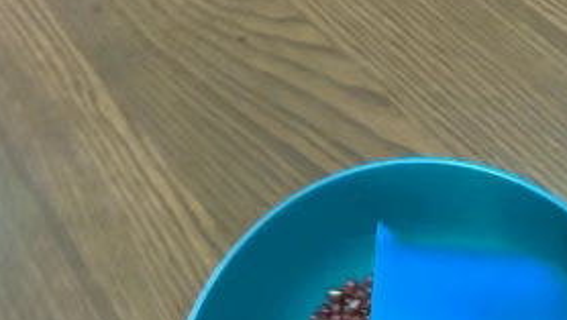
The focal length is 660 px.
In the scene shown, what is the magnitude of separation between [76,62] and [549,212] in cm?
36.0

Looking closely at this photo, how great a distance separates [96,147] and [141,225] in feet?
0.226

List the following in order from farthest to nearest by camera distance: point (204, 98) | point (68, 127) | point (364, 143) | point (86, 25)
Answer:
point (86, 25) > point (68, 127) > point (204, 98) > point (364, 143)

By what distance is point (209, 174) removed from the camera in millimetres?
394

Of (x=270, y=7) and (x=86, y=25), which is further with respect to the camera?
(x=86, y=25)

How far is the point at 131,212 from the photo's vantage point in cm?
40.6

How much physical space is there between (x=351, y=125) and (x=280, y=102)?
49 mm

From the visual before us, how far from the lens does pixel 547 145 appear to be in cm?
31.7

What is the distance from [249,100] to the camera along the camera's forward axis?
1.322 ft

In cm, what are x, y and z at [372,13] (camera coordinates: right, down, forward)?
(5.4, -8.8, 39.4)

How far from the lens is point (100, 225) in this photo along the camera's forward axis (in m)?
0.412

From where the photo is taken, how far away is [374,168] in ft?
0.774

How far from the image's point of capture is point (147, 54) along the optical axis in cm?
45.3

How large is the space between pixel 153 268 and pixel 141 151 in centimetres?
7.7

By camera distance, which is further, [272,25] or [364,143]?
[272,25]

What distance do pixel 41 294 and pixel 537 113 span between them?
0.300 meters

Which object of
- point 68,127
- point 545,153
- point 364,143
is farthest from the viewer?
point 68,127

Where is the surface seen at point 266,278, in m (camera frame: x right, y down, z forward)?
(-0.006, 0.046, 0.261)

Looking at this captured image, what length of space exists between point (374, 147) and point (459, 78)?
60 millimetres

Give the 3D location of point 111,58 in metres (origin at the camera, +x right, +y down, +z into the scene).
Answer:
(-0.112, -0.068, 0.465)

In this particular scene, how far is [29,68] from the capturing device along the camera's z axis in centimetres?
49.4

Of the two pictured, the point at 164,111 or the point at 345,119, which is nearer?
the point at 345,119

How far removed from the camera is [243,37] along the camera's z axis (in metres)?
0.425
